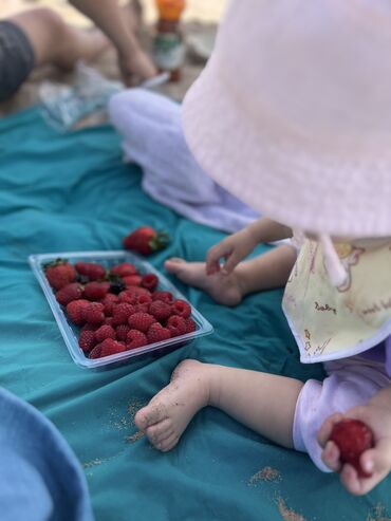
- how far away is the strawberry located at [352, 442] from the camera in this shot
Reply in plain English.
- The distance from the camera to the strawberry located at [352, 442] is 65.4 cm.
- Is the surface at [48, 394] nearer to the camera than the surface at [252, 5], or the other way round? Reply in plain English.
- Of the surface at [252, 5] and the surface at [48, 394], the one in front from the camera's view is the surface at [252, 5].
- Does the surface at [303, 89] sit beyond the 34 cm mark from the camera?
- Yes.
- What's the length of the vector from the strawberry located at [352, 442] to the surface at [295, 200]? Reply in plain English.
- In the real scene, the strawberry located at [352, 442] and the surface at [295, 200] are separated by 18.9 cm, point to point.
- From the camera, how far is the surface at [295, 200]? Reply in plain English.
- In camera coordinates, the surface at [295, 200] has a depth of 62.8 cm.
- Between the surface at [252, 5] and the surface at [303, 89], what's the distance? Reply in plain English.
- As the crow flies, the surface at [252, 5] to the surface at [303, 89] is 7.3 cm.
